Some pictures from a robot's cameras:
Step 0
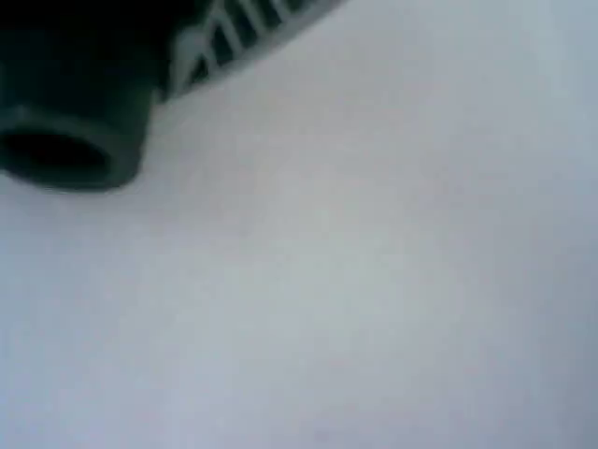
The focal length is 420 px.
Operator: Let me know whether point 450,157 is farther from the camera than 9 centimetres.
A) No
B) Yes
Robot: B) Yes
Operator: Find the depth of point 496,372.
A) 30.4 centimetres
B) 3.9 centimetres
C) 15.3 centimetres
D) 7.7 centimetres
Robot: C) 15.3 centimetres
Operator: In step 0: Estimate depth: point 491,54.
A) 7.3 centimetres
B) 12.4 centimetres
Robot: B) 12.4 centimetres
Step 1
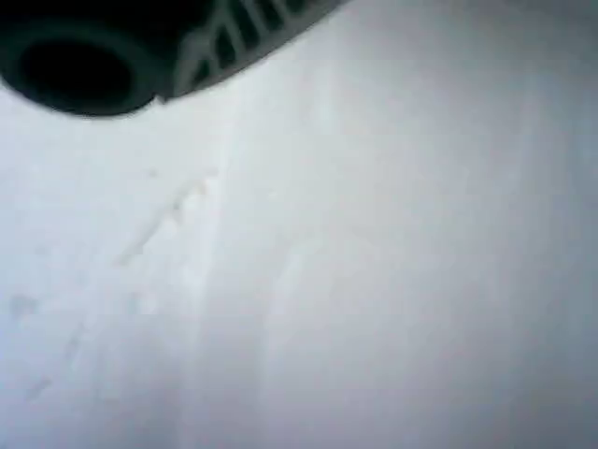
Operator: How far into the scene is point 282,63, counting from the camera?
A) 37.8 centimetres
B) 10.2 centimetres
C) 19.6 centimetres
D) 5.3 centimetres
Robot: C) 19.6 centimetres
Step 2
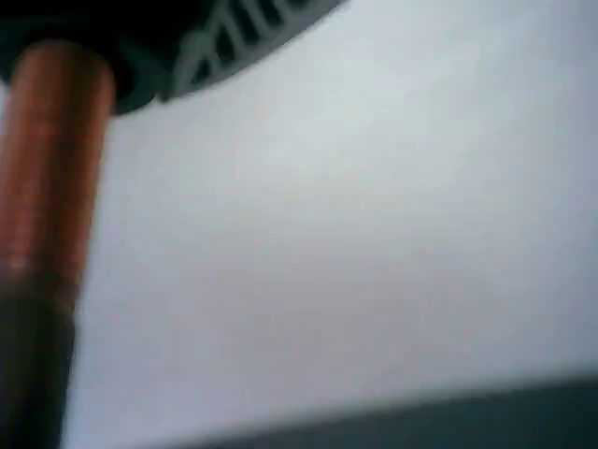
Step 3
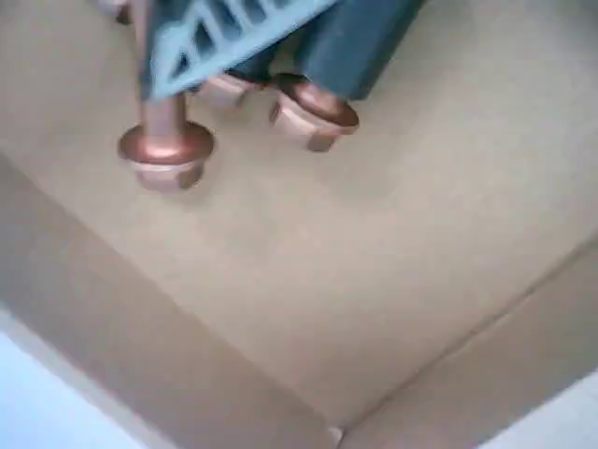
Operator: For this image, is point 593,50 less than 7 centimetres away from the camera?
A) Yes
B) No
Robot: B) No
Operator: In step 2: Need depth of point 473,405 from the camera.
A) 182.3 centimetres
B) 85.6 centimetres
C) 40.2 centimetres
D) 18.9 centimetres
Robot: D) 18.9 centimetres
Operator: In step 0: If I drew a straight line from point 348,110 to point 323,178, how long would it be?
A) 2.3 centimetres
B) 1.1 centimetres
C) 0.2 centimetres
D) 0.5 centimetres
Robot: A) 2.3 centimetres
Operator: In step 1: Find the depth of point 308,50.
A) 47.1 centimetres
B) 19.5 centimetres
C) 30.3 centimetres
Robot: B) 19.5 centimetres
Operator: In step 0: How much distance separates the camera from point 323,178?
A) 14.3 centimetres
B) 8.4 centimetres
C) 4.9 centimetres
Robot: A) 14.3 centimetres
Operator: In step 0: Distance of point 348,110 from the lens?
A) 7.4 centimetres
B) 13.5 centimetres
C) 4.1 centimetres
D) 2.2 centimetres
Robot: B) 13.5 centimetres
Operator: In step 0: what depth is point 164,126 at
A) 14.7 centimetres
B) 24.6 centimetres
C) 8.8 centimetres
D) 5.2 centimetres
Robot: A) 14.7 centimetres
